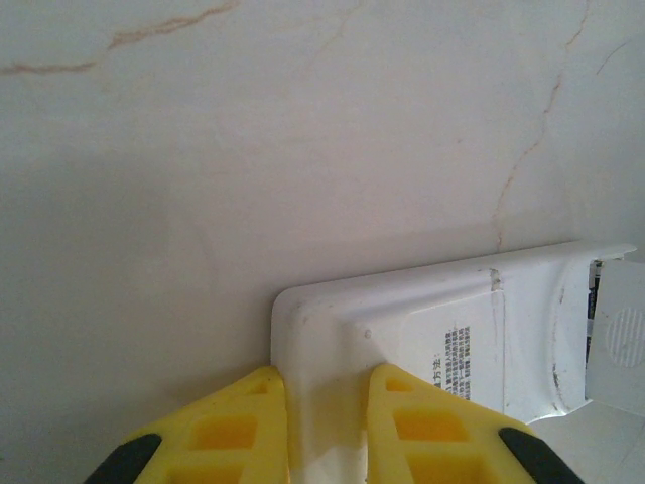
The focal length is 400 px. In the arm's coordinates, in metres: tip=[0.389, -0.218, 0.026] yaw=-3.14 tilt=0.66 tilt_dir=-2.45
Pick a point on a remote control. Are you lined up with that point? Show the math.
Remote control: pixel (433, 313)
Going straight down, the gripper lands at: (329, 389)
Gap right in the image ~ 0.025 m
Gap up in the image ~ 0.016 m
Image right, in the arm's axes = (cos(yaw), sin(yaw)) = (cos(-3.14), sin(-3.14)) = (-1.000, -0.002)
Image up, in the arm's axes = (-sin(yaw), cos(yaw)) = (0.002, -1.000)
Move = gap right * image right + gap up * image up = 0.025 * (-1.000, -0.002) + 0.016 * (0.002, -1.000) = (-0.025, -0.016) m
New position = tip + move = (0.389, -0.218) + (-0.025, -0.016) = (0.364, -0.234) m
Length of the move = sqrt((-0.025)**2 + (-0.016)**2) = 0.030 m
Lined up (within 0.02 m)? 0.030 >= 0.02, so no
